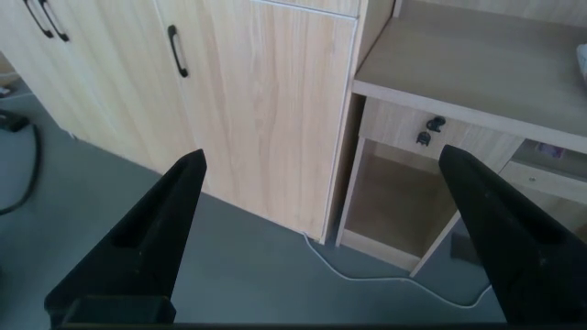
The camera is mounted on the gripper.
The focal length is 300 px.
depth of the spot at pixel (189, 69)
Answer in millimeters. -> 739 mm.
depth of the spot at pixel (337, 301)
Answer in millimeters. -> 973 mm.
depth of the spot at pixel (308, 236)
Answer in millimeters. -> 1101 mm.
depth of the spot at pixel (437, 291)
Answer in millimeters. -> 994 mm.
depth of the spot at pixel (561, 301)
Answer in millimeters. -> 70 mm.
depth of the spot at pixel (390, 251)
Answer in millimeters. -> 987 mm.
